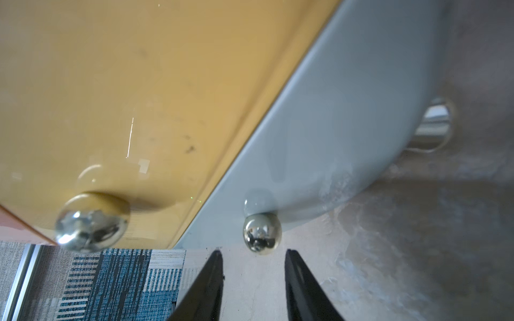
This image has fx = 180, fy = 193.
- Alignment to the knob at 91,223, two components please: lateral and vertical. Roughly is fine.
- 59 millimetres to the left, 39 millimetres up
